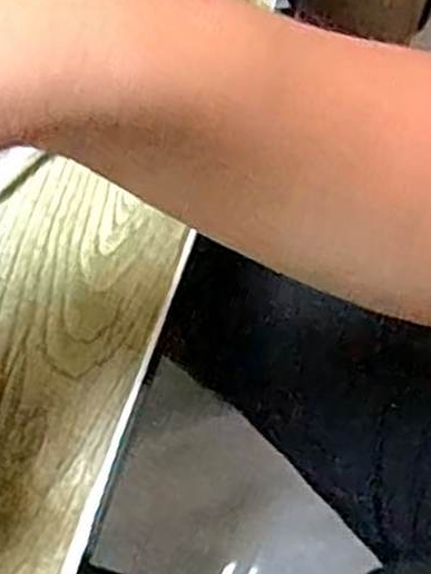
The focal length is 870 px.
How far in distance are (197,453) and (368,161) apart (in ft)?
2.704

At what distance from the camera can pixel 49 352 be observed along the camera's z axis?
14.67 inches

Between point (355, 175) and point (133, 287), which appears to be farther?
point (133, 287)

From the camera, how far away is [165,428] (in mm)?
1035

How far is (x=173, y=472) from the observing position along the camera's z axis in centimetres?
102.4

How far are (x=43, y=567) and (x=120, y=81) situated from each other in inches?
8.94

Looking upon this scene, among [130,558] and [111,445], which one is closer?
[111,445]

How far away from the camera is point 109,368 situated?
37.0 cm

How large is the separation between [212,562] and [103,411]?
0.689m

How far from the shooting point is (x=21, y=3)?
175 millimetres

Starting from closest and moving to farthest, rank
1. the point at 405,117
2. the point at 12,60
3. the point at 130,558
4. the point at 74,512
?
the point at 12,60, the point at 405,117, the point at 74,512, the point at 130,558

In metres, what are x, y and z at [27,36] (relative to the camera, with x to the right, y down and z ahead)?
(-0.038, -0.050, 0.174)

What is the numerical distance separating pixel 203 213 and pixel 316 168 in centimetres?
3.5

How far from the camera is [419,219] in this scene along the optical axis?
271mm

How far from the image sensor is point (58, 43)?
0.176 metres

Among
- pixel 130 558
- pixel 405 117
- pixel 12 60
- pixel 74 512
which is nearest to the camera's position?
pixel 12 60

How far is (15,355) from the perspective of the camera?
1.222 ft

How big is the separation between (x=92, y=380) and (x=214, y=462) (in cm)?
68.6

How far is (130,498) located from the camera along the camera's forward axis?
3.309ft

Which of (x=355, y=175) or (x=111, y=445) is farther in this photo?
(x=111, y=445)

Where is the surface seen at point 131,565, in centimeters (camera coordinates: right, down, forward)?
(-9.5, 31.8, 99.2)

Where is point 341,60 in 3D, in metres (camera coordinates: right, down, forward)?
(0.035, -0.063, 0.242)
